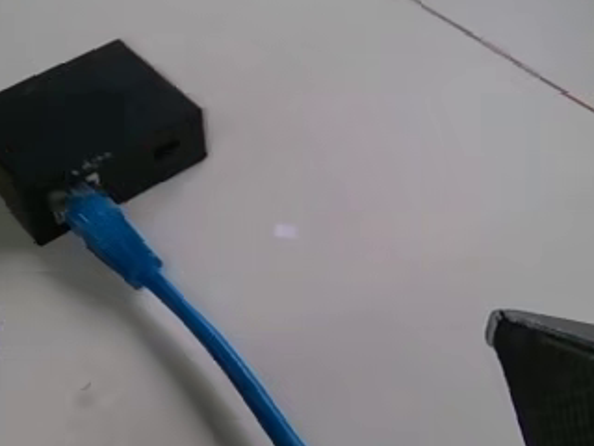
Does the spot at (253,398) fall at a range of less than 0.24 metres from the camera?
yes

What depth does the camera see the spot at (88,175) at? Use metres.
0.185

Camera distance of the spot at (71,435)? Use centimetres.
14.7

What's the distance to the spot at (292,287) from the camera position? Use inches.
7.1

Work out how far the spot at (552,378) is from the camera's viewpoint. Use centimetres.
9.0

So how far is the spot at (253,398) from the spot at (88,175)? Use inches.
2.9

